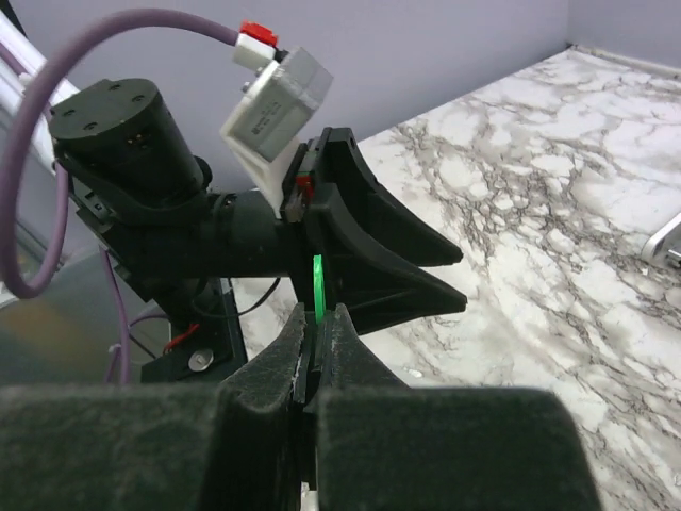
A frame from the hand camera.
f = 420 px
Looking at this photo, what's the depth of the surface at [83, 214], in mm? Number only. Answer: 279
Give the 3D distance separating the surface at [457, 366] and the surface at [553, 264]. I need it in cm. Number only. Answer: 15.8
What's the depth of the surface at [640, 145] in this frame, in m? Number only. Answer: 0.530
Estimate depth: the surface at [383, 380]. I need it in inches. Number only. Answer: 3.1
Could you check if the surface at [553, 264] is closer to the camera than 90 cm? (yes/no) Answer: Yes
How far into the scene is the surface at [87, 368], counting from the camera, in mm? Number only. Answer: 522
